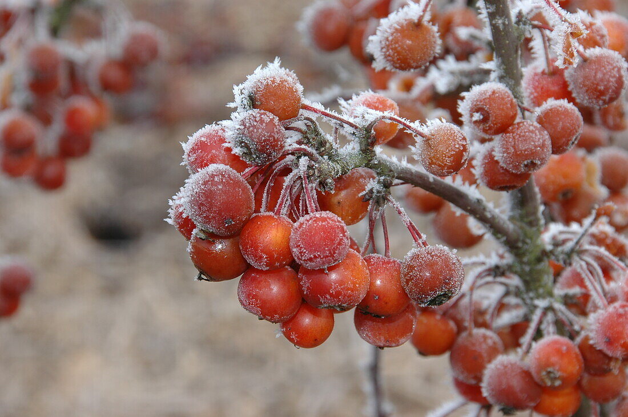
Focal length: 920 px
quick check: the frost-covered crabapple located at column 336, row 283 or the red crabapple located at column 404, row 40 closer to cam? The frost-covered crabapple
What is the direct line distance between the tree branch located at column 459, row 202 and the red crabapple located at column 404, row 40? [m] Approximately 0.030 metres
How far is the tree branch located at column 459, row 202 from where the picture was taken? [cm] Approximately 15.8 centimetres
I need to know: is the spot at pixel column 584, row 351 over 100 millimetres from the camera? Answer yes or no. Yes
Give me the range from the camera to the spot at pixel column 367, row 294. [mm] Approximately 146 millimetres
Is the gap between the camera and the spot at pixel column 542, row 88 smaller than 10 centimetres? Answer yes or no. No
